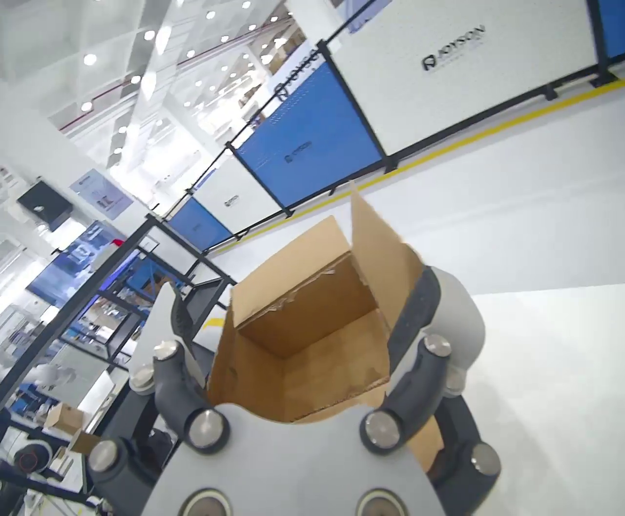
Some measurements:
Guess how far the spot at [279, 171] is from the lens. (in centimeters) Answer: That's 264.8 cm.
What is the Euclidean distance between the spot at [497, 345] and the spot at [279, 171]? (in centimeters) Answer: They're about 263.5 cm apart.
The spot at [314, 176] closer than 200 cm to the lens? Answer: no
